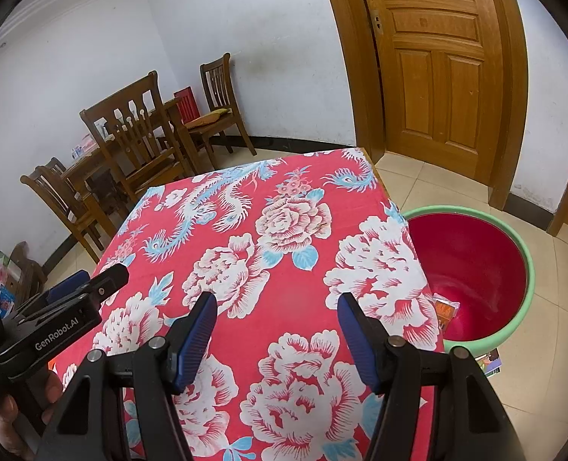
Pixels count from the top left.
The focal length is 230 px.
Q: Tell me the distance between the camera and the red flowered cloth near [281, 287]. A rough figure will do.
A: Estimated at 0.26 metres.
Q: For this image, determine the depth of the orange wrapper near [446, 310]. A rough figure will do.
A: Depth: 0.37 metres.
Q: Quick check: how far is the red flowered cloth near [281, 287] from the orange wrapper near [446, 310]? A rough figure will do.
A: The distance is about 0.36 metres.
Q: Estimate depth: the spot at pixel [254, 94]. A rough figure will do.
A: I'd say 1.59 metres.
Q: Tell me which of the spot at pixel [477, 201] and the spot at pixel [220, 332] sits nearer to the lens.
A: The spot at pixel [220, 332], I think.
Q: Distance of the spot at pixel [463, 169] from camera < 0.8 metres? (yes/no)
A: no
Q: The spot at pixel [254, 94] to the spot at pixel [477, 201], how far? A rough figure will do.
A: That's roughly 1.71 metres.
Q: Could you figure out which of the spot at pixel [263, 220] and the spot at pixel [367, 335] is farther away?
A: The spot at pixel [263, 220] is farther.
